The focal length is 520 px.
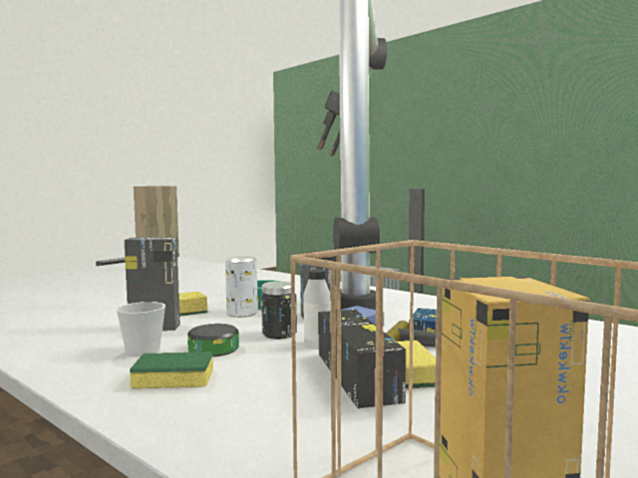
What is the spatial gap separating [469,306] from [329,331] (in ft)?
1.44

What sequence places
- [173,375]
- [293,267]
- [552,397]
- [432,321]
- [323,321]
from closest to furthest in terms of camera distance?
[552,397], [293,267], [173,375], [323,321], [432,321]

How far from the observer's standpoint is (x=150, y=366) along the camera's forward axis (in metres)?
0.72

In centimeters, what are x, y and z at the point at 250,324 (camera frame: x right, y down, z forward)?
(-13.6, 16.9, 103.8)

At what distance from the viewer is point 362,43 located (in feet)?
3.60

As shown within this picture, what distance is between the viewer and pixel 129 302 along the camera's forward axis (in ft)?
3.23

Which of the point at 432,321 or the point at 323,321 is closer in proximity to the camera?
the point at 323,321

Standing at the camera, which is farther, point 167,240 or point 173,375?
point 167,240

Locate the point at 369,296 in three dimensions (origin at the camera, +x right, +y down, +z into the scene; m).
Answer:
(0.108, 0.123, 1.122)

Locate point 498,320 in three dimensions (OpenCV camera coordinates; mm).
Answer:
(112, 51, 326)

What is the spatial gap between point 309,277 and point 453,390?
51.2 cm

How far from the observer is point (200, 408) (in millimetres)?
651

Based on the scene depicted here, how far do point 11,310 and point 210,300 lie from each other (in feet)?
1.43

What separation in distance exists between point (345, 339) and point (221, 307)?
550 millimetres

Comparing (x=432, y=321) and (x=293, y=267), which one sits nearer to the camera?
(x=293, y=267)

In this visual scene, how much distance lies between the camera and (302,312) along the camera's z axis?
1059 mm

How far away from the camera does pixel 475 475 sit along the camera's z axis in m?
0.35

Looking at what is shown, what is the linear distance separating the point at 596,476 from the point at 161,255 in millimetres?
839

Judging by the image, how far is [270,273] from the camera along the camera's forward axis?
1615 mm

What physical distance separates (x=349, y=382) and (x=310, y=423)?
0.09 meters

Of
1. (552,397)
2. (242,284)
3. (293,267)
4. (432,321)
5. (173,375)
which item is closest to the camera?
(552,397)

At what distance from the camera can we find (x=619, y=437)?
1.870 feet

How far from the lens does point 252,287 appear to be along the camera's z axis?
1091 millimetres
